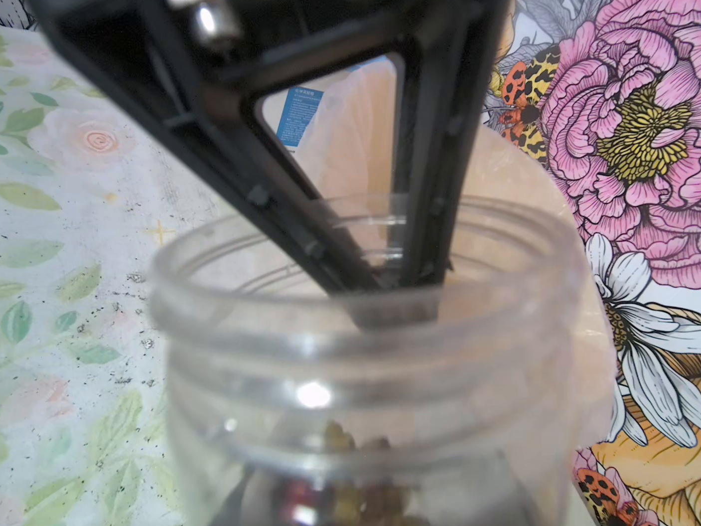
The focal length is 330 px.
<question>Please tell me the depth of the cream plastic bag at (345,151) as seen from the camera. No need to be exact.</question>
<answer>7 in.</answer>
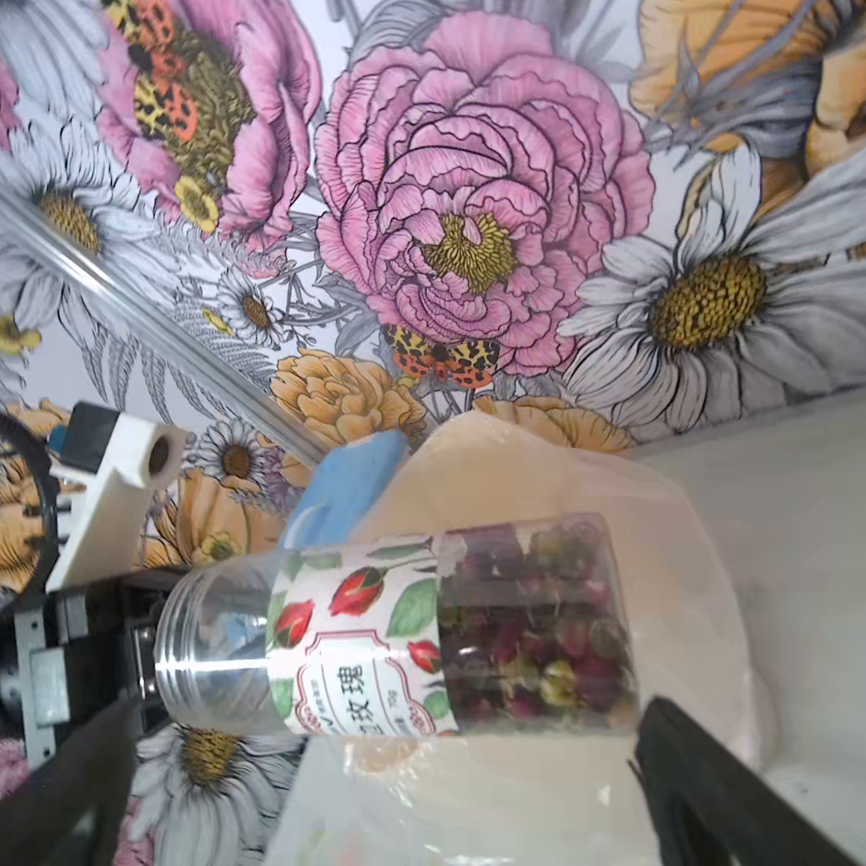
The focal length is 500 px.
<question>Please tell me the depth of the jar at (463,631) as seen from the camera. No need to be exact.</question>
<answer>6 in.</answer>
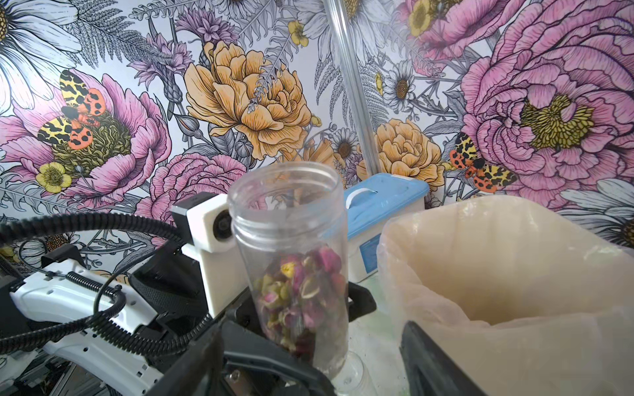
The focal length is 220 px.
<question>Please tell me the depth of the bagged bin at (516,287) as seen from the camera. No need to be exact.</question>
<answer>13 in.</answer>
